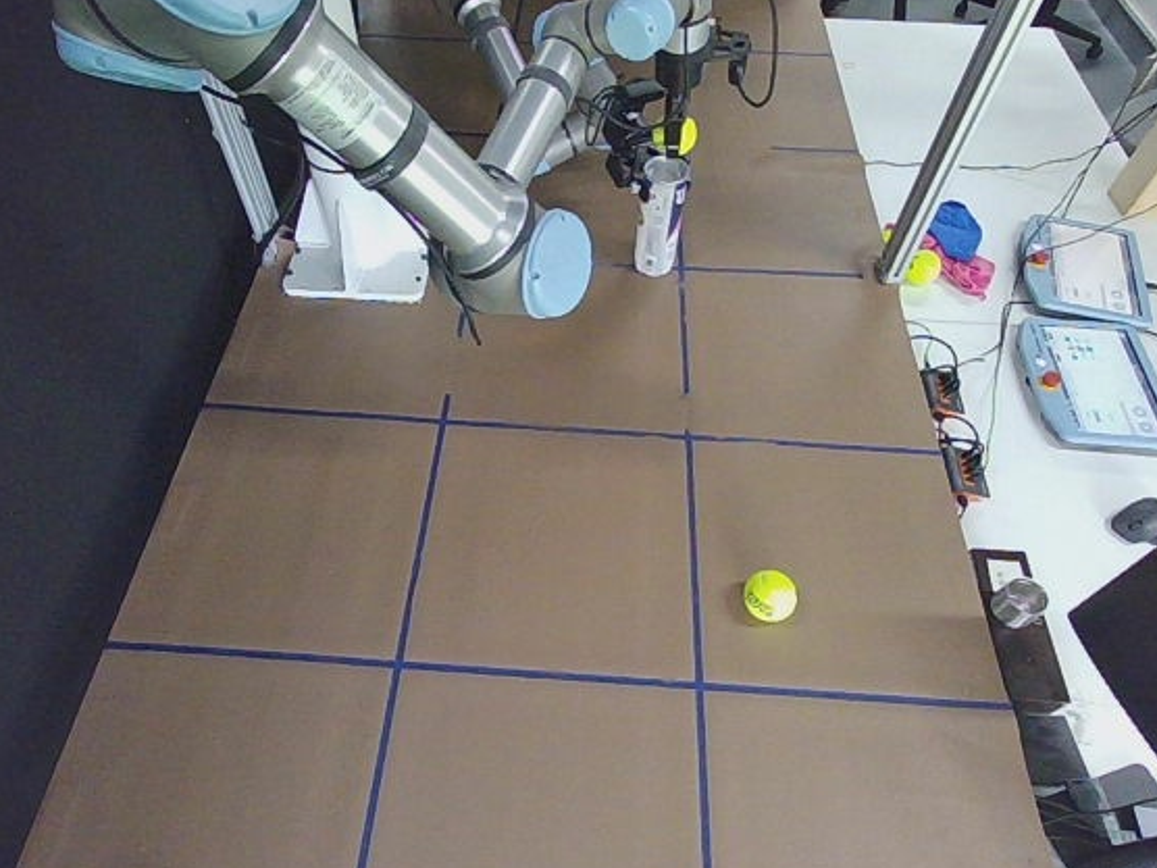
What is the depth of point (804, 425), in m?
1.258
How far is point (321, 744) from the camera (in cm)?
96.7
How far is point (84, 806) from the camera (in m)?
0.925
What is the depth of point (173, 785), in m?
0.940
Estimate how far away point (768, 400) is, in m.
1.284
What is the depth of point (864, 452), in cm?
122.3
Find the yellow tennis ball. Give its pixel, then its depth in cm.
(770, 594), 101.4 cm
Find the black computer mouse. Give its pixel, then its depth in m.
(1145, 519), 1.245 m
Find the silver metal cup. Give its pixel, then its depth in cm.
(1018, 602), 108.8 cm
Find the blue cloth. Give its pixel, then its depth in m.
(954, 225), 1.681 m
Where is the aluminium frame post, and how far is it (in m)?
(1006, 40), 1.059 m
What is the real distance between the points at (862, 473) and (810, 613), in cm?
26.4
